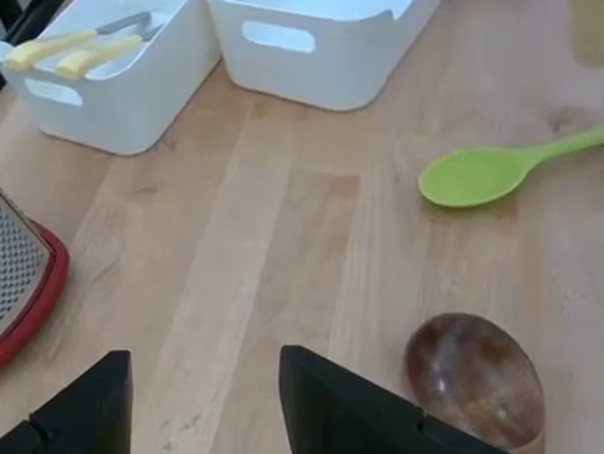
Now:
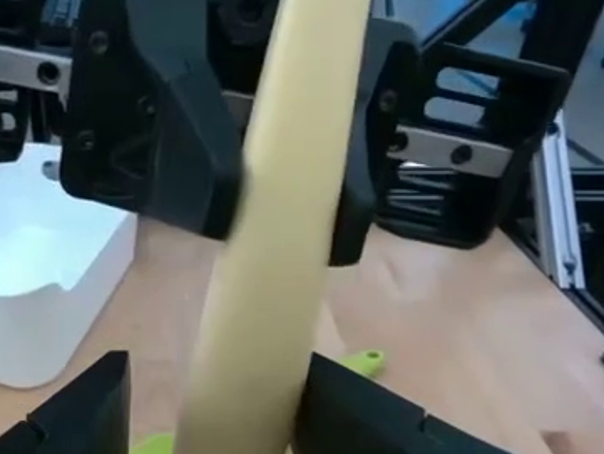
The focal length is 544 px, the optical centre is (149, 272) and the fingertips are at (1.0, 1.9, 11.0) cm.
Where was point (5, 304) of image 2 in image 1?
[347, 29]
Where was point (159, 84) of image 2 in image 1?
out of view
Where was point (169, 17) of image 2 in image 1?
out of view
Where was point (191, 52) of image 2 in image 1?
out of view
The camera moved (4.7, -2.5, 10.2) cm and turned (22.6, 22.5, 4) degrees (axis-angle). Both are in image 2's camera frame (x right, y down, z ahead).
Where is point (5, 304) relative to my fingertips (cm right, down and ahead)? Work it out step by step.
In image 1: (347, 29)
Lens distortion: small
With the camera's turn undone = (347, 29) rotated by (-22.6, -22.5, -4) degrees = (108, 262)
Parallax in x = 108 - 5 = 103 px
Pixels from centre = 108 - 149 = -41 px
Depth = (focal length * move right - pixels from centre * move ahead) / parallax = (544 * 4.7 - (-41) * 10.2) / 103 = (2556.8 - (-418.2)) / 103 = 2975 / 103 = 28.9 cm
Right of the camera = (x - centre x) * depth / focal length = (5 - 149) * 28.9 / 544 = -7.6 cm
Down from the camera = (y - centre y) * depth / focal length = (304 - 272) * 28.9 / 544 = 1.7 cm
From the fingertips = (right, down, depth) - fingertips = (-7.6, 1.7, 28.9) - (1.0, 1.9, 11.0) = (-8.6, -0.2, 17.9) cm
If I closed now, would that point be between the fingertips? no
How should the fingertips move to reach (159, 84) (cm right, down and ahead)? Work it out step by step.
In image 1: out of view, so can't triangulate
Estimated depth ≈ 10.1 cm
Right of the camera = (x - centre x) * depth / focal length = (159 - 149) * 10.1 / 544 = 0.2 cm
Down from the camera = (y - centre y) * depth / focal length = (84 - 272) * 10.1 / 544 = -3.5 cm
From the fingertips = (right, down, depth) - fingertips = (0.2, -3.5, 10.1) - (1.0, 1.9, 11.0) = (-0.8, -5.4, -0.9) cm
If I closed now, would that point be between the fingertips? no
